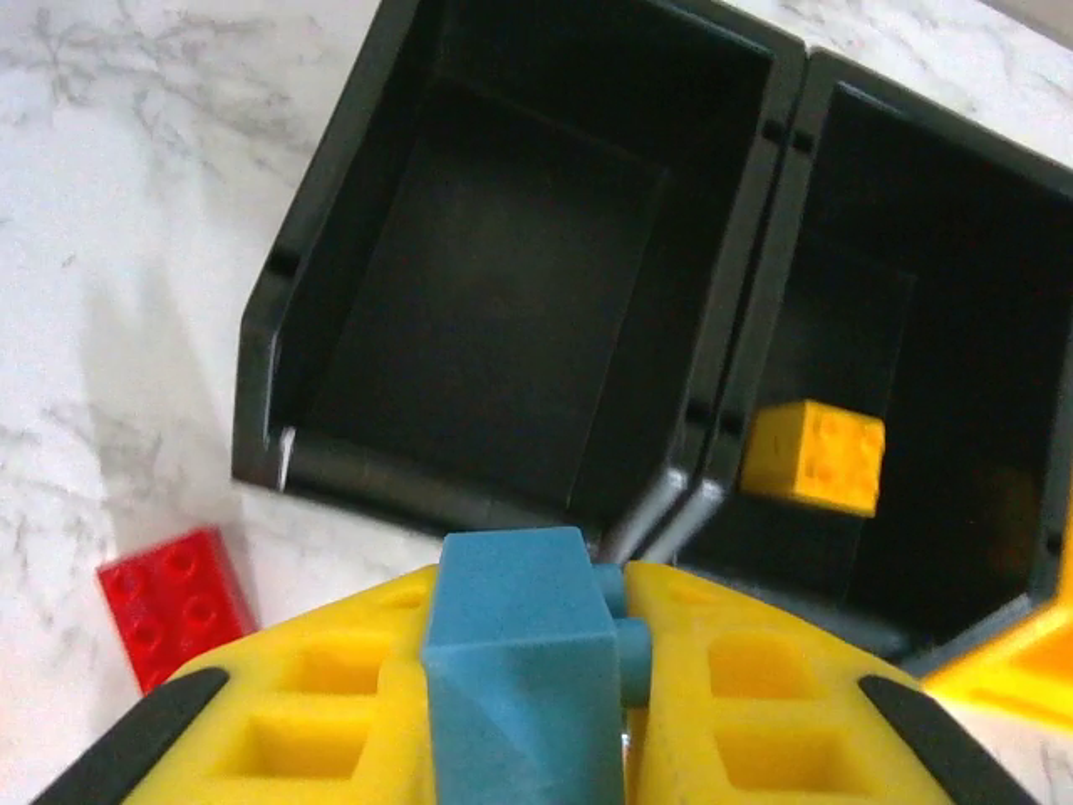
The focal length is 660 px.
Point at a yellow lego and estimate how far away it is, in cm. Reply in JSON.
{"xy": [813, 453], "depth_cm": 22.4}
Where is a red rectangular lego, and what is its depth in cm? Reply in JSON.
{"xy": [176, 602], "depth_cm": 19.8}
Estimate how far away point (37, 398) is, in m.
0.215
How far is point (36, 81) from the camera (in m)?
0.228
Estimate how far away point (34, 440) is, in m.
0.213
